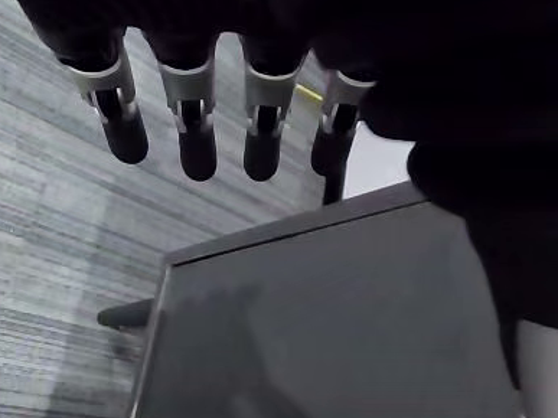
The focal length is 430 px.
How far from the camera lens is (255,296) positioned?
1.132 feet

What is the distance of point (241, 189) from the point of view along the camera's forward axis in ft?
2.62

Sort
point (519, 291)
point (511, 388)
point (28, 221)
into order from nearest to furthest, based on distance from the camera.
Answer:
point (519, 291) < point (511, 388) < point (28, 221)

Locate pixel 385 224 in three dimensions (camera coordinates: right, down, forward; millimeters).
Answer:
(66, 9, 268)

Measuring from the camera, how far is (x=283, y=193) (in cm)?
86.1

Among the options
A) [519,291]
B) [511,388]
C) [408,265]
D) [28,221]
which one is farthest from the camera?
[28,221]

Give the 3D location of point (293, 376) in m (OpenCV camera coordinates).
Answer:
(0.010, 0.113, 0.285)

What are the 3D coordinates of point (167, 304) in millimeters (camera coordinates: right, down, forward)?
(-120, 104, 467)

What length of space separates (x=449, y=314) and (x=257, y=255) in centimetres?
17.9

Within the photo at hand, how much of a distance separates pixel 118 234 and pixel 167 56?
551 mm

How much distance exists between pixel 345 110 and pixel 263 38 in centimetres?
4.2

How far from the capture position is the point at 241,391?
0.32m

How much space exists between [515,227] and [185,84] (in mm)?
117

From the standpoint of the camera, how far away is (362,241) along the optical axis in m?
0.28

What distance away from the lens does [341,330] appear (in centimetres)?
26.7

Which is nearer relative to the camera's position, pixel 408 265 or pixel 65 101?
pixel 408 265

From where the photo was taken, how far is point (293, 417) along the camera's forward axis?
0.27m

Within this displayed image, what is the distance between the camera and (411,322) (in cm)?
23.0

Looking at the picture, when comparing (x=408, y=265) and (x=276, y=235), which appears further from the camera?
(x=276, y=235)

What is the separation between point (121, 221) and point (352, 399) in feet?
1.64

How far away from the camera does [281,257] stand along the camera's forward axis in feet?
1.10

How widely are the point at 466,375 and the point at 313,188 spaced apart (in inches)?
28.53

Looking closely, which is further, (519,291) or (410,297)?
(410,297)
